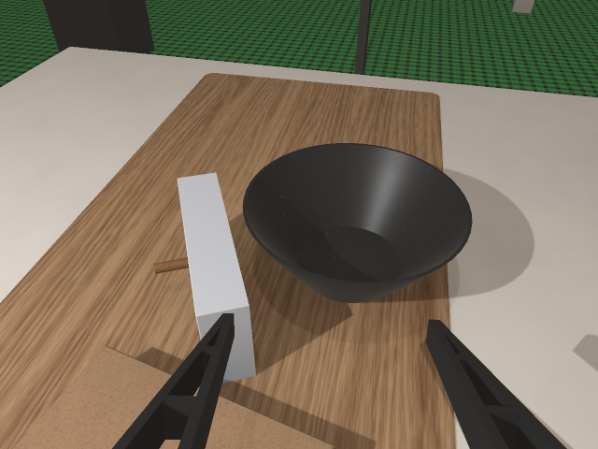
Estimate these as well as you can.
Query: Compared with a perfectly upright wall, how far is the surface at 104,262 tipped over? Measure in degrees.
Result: 90
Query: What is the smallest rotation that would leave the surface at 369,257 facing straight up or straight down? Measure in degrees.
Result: 0
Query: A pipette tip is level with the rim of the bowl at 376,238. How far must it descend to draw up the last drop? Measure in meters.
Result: 0.05
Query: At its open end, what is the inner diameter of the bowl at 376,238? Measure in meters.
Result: 0.12
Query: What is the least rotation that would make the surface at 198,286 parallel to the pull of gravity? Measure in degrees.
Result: 90
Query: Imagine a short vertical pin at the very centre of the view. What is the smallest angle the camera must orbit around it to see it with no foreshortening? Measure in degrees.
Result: 40
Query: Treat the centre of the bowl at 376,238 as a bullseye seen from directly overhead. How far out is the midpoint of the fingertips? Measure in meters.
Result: 0.12
